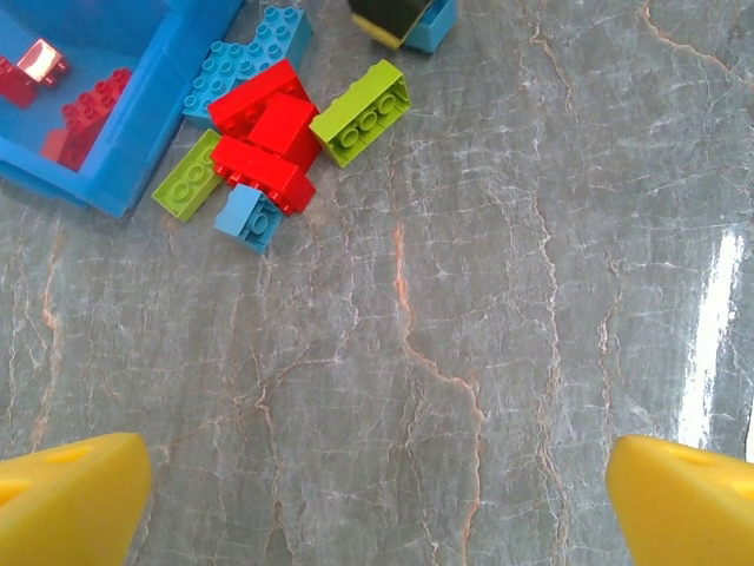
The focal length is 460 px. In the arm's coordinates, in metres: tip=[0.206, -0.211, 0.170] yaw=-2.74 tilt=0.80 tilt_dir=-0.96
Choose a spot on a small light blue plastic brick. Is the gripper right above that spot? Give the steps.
Small light blue plastic brick: at (250, 217)
Going straight down, the gripper lands at: (447, 447)
Error right in the picture ≈ -0.110 m
Error up in the picture ≈ 0.133 m
Picture right, in the arm's axes = (cos(yaw), sin(yaw)) = (cos(-2.74), sin(-2.74)) = (-0.920, -0.391)
Picture up, in the arm's axes = (-sin(yaw), cos(yaw)) = (0.391, -0.920)
Move = error right × picture right + error up × picture up = -0.110 × (-0.920, -0.391) + 0.133 × (0.391, -0.920) = (0.153, -0.079) m
New position = tip + move = (0.206, -0.211) + (0.153, -0.079) = (0.359, -0.290) m
Length of the move = √(0.153² + (-0.079)²) = 0.172 m
Lined up (within 0.02 m)? 0.172 ≥ 0.02, so no
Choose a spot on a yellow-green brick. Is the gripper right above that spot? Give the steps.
Yellow-green brick: at (375, 100)
Going straight down, the gripper lands at: (447, 447)
Error right in the picture ≈ -0.029 m
Error up in the picture ≈ 0.203 m
Picture right, in the arm's axes = (cos(yaw), sin(yaw)) = (cos(-2.74), sin(-2.74)) = (-0.920, -0.391)
Picture up, in the arm's axes = (-sin(yaw), cos(yaw)) = (0.391, -0.920)
Move = error right × picture right + error up × picture up = -0.029 × (-0.920, -0.391) + 0.203 × (0.391, -0.920) = (0.106, -0.175) m
New position = tip + move = (0.206, -0.211) + (0.106, -0.175) = (0.312, -0.386) m
Length of the move = √(0.106² + (-0.175)²) = 0.205 m
Lined up (within 0.02 m)? 0.205 ≥ 0.02, so no
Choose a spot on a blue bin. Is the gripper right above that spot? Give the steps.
Blue bin: at (158, 38)
Going straight down, the gripper lands at: (447, 447)
Error right in the picture ≈ -0.171 m
Error up in the picture ≈ 0.260 m
Picture right, in the arm's axes = (cos(yaw), sin(yaw)) = (cos(-2.74), sin(-2.74)) = (-0.920, -0.391)
Picture up, in the arm's axes = (-sin(yaw), cos(yaw)) = (0.391, -0.920)
Move = error right × picture right + error up × picture up = -0.171 × (-0.920, -0.391) + 0.260 × (0.391, -0.920) = (0.259, -0.172) m
New position = tip + move = (0.206, -0.211) + (0.259, -0.172) = (0.465, -0.383) m
Length of the move = √(0.259² + (-0.172)²) = 0.311 m
Lined up (within 0.02 m)? 0.311 ≥ 0.02, so no
